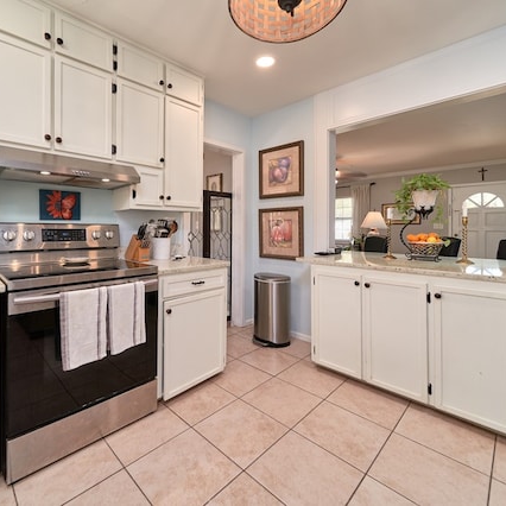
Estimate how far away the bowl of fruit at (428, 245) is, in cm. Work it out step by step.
Edge pixels: (405, 242), (446, 242)
True size ≈ 32.5 cm
Size in the image = 446 − 405 = 41 px
Focal length ≈ 300 px
Depth = focal length × true size / size in the image = 300 × 32.5 / 41 = 237.8 cm
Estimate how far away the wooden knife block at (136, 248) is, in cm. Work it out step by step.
Edge pixels: (136, 234), (136, 261)
True size ≈ 21.1 cm
Size in the image = 261 − 234 = 27 px
Depth = focal length × true size / size in the image = 300 × 21.1 / 27 = 234.4 cm
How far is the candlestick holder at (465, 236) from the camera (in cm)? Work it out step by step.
Edge pixels: (467, 216), (463, 263)
True size ≈ 35.3 cm
Size in the image = √((467 − 463)² + (263 − 216)²) = 47 px
Depth = focal length × true size / size in the image = 300 × 35.3 / 47 = 225.3 cm
